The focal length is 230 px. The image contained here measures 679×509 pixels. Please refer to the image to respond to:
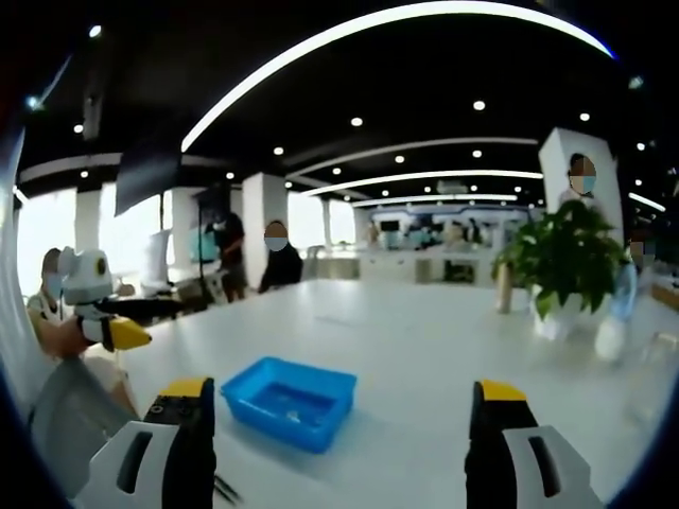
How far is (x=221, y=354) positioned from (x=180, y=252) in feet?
12.852

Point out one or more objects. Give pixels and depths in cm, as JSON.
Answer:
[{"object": "container", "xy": [289, 401], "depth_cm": 30.7}]

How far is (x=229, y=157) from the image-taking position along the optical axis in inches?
124.27

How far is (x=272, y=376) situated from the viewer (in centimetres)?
35.2

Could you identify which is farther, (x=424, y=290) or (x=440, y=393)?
(x=424, y=290)

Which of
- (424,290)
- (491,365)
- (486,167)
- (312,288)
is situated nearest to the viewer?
(491,365)

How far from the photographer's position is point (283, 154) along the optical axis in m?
3.475

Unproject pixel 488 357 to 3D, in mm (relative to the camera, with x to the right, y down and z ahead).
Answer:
(304, 178, 372)

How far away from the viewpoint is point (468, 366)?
1.187ft

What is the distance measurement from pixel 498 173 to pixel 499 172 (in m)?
0.036

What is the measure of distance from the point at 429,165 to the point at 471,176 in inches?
49.14

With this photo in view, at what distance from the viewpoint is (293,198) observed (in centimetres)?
457.8

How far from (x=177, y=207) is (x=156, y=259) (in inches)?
135.99

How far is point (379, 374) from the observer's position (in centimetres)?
38.0

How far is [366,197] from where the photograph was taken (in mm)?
4952

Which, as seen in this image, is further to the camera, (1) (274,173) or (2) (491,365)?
(1) (274,173)

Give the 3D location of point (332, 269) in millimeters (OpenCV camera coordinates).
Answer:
(-154, -39, 3646)

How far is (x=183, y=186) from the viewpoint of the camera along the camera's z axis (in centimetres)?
317.9
